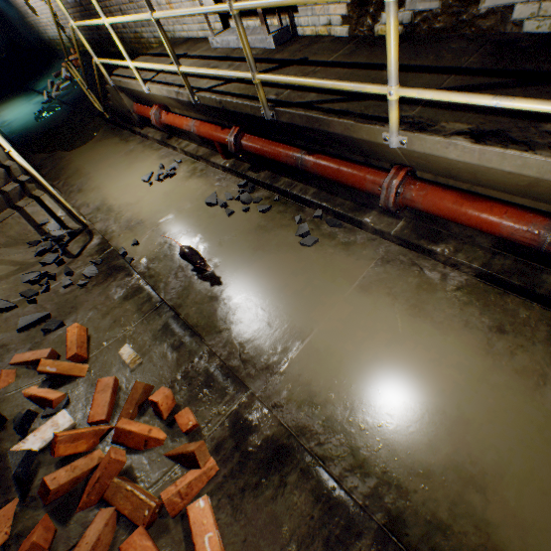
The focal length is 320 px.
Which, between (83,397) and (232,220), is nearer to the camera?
(83,397)

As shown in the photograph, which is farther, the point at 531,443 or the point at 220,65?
the point at 220,65

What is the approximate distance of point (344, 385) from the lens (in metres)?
2.11

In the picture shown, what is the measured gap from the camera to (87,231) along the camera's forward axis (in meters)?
4.05

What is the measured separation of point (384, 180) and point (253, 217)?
150 centimetres

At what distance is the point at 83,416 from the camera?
225 cm

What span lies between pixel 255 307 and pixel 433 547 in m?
1.82

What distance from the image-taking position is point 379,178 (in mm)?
2431

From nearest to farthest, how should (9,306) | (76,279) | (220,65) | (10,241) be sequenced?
(9,306) < (76,279) < (220,65) < (10,241)

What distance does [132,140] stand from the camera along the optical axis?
583 centimetres

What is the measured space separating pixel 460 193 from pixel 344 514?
2.03 m

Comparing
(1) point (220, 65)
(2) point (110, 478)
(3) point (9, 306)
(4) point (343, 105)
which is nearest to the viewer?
(2) point (110, 478)

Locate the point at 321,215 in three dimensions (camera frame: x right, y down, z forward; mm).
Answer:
(456, -590, 3096)

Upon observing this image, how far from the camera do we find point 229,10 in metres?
2.18

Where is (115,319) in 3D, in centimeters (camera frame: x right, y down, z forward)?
(-143, 39, 292)

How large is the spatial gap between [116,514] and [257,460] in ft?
2.56

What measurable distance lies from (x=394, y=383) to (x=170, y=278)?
2.30 meters

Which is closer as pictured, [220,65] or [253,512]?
[253,512]

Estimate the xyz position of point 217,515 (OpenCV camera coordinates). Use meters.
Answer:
(-0.30, 1.28, 1.74)

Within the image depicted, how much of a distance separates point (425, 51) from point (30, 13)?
1356cm

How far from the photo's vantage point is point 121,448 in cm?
207

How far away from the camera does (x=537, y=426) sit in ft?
5.50

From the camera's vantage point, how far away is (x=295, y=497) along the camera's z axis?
1713 millimetres
